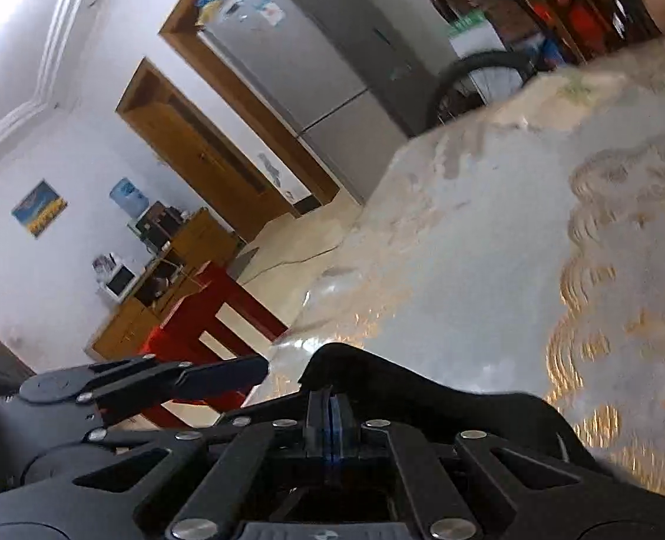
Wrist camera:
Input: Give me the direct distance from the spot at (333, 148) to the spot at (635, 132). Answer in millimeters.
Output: 1931 mm
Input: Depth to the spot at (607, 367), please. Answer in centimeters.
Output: 20.8 cm
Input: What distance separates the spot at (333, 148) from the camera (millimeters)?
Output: 2171 mm
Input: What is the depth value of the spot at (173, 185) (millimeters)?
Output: 4026 mm
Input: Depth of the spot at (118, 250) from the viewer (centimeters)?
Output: 372.2 cm
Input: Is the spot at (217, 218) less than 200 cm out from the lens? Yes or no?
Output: no
